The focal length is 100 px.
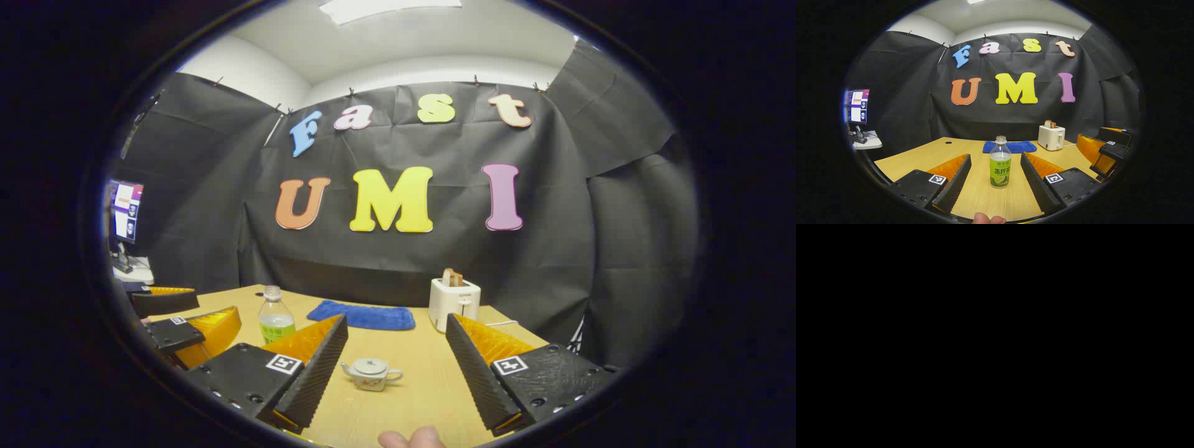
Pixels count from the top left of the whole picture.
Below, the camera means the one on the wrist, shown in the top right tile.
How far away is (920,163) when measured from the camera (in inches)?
12.33

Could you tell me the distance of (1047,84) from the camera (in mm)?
712

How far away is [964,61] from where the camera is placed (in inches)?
34.14

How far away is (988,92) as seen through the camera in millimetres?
796

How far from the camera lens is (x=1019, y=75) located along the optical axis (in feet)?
2.467

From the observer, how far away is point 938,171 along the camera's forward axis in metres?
0.083

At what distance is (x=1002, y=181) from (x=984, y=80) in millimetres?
815

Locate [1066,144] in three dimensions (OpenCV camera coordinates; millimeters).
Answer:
(528, 251, 560)

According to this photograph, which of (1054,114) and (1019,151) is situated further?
(1054,114)

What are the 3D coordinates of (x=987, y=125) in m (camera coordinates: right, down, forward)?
(-0.058, 0.100, 0.785)

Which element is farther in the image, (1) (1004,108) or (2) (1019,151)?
(1) (1004,108)

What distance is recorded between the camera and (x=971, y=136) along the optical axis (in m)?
0.807

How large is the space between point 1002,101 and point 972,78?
36.6cm

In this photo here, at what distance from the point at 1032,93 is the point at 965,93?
0.564 metres

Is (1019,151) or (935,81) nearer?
(1019,151)

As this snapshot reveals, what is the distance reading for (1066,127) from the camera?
69.1cm

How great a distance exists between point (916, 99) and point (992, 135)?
31.10 inches
